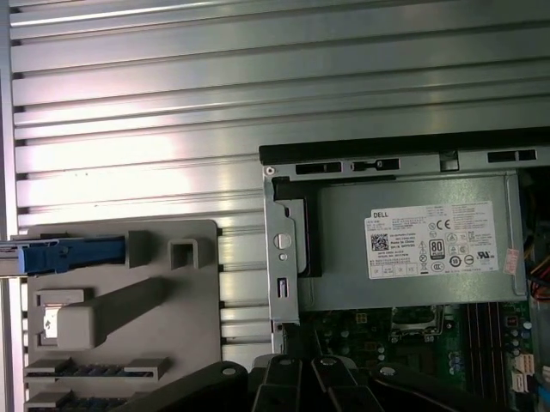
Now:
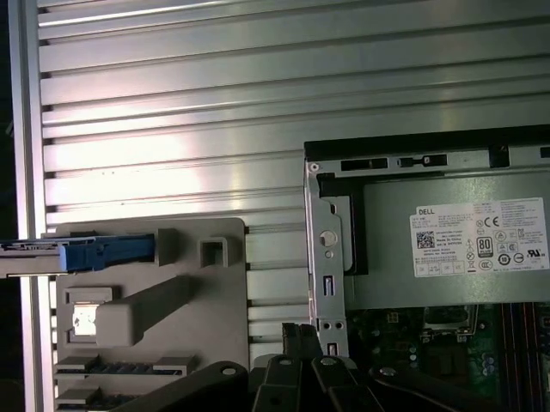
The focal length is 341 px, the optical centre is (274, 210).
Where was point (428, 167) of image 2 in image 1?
[380, 171]
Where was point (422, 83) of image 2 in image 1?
[392, 87]
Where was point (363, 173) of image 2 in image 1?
[318, 177]
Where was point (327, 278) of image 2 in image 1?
[281, 280]
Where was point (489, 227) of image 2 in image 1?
[441, 230]
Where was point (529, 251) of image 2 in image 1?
[479, 253]
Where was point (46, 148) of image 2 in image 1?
[18, 150]
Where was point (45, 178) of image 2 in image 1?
[17, 179]
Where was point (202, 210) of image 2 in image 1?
[179, 212]
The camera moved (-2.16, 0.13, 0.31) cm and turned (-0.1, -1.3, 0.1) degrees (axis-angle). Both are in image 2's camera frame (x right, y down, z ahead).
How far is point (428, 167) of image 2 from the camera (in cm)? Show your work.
Match in image 1: (380, 171)
Lens distortion: small
Corrected for the turn = (380, 171) rotated by (0.1, 1.3, -0.1) degrees = (388, 170)
Disparity in x = 388 - 428 = -40 px
Pixels from centre = 388 - 274 = 114 px
Depth = (focal length · move right - pixels from centre · move ahead) / disparity = (341 · (-2.16) - 114 · 0.31) / (-40) = (-736.56 - 35.34) / (-40) = -771.9 / (-40) = 19.3 cm
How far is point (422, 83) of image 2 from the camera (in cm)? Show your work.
Match in image 1: (392, 87)
Lens distortion: small
Corrected for the turn = (392, 87) rotated by (0.1, 1.3, -0.1) degrees = (401, 85)
Disparity in x = 401 - 422 = -21 px
Pixels from centre = 401 - 274 = 127 px
Depth = (focal length · move right - pixels from centre · move ahead) / disparity = (341 · (-2.16) - 127 · 0.31) / (-21) = (-736.56 - 39.37) / (-21) = -775.93 / (-21) = 36.9 cm
